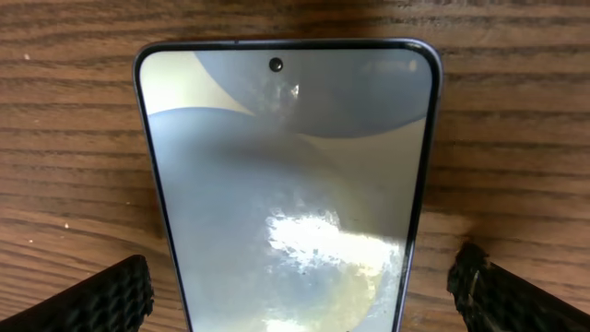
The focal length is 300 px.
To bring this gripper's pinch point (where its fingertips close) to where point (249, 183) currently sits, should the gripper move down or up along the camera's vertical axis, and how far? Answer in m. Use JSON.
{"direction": "up", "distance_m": 0.029}

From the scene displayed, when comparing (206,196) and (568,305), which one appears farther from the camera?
(206,196)

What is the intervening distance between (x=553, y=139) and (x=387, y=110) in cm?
4.5

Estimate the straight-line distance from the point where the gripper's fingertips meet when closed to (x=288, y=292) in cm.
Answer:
0.9

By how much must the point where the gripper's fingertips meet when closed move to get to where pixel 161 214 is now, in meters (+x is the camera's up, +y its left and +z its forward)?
(0.017, 0.045, 0.007)

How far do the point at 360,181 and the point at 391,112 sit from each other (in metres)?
0.020

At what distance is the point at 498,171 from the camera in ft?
0.270

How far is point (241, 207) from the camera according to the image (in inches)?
3.49

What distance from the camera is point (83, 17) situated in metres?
0.079

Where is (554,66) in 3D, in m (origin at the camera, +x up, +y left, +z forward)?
(0.024, -0.061, 0.070)

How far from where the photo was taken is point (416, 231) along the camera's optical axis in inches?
3.48

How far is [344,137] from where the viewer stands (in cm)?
7.7

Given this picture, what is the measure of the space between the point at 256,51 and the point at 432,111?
1.78 inches

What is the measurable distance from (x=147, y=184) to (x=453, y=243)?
99 millimetres

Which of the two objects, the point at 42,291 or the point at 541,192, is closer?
the point at 541,192

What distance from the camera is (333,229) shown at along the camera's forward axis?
3.46 inches

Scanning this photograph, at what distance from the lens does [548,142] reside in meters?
0.077

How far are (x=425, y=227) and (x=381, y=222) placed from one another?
0.64 inches

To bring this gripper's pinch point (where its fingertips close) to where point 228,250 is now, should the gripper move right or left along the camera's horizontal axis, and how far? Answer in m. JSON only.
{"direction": "left", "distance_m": 0.021}

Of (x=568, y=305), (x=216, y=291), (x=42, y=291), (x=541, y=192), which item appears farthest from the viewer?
(x=42, y=291)

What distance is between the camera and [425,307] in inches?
4.07

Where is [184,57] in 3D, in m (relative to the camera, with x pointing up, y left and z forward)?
(0.027, 0.028, 0.075)

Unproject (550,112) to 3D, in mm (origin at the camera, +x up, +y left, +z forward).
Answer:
(14, -64, 74)

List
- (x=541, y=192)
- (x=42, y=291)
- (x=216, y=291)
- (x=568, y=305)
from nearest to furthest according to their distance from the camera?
(x=568, y=305)
(x=541, y=192)
(x=216, y=291)
(x=42, y=291)

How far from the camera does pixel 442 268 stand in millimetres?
96

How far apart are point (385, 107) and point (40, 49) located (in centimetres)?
9.7

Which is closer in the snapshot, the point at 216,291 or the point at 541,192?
the point at 541,192
